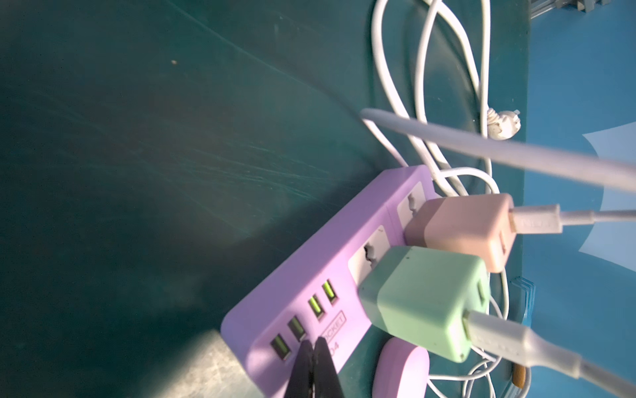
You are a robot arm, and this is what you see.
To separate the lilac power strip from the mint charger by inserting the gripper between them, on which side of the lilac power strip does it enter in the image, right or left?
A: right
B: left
A
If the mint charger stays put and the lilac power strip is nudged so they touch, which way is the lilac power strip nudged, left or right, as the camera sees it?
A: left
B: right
B
